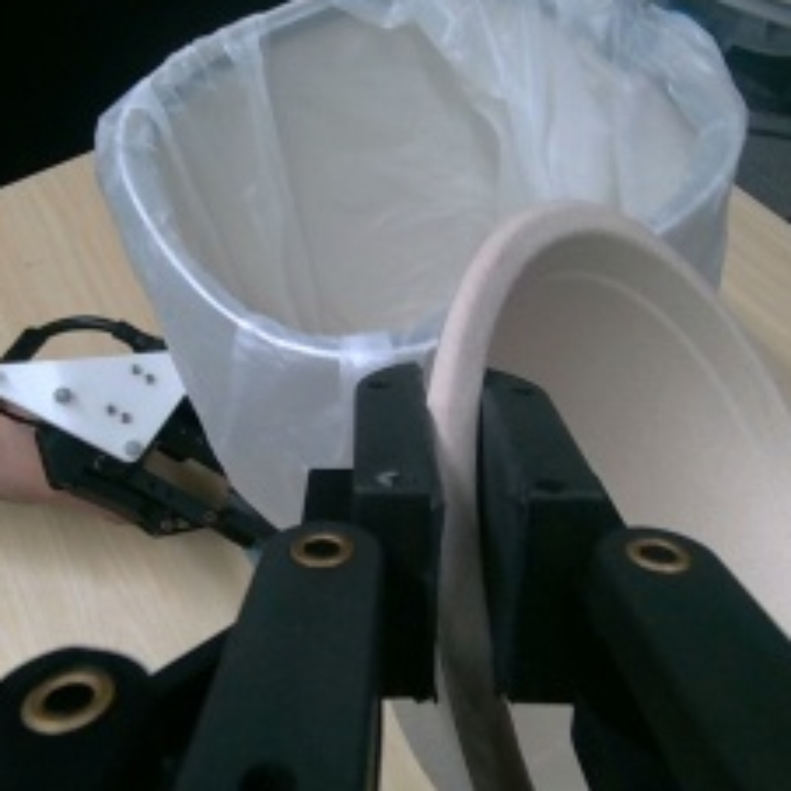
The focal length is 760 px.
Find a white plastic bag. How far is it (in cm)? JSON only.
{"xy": [397, 145], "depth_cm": 39.2}
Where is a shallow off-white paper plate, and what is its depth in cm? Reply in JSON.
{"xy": [656, 460], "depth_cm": 19.6}
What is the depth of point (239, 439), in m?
0.24
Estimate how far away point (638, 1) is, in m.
0.28
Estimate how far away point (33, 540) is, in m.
0.44
